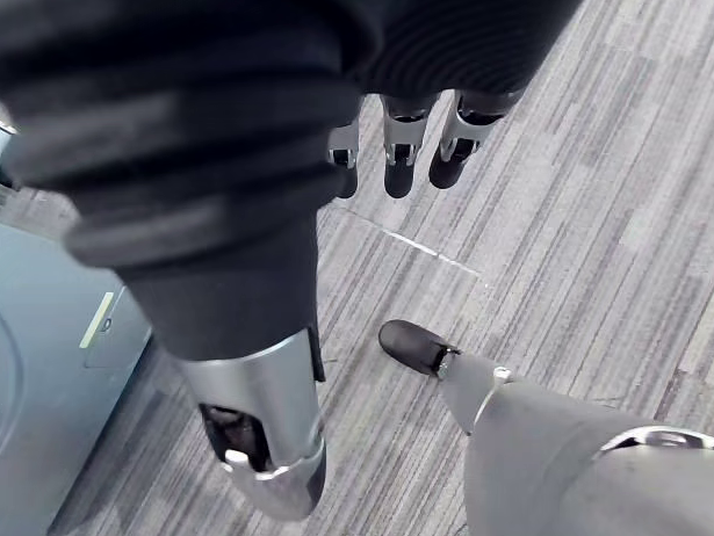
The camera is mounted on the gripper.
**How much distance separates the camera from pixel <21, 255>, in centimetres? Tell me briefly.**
The range from the camera to pixel <21, 255> is 38.3 cm.

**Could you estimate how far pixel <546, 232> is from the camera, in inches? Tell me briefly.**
In this image, the depth of pixel <546, 232> is roughly 23.7 in.

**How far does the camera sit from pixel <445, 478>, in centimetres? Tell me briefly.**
From where the picture was taken, pixel <445, 478> is about 54.3 cm away.

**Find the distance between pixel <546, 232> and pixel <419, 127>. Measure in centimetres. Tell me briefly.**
The segment joining pixel <546, 232> and pixel <419, 127> has a length of 53.8 cm.

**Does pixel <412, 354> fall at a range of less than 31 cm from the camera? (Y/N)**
N

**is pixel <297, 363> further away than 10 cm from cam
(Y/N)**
N

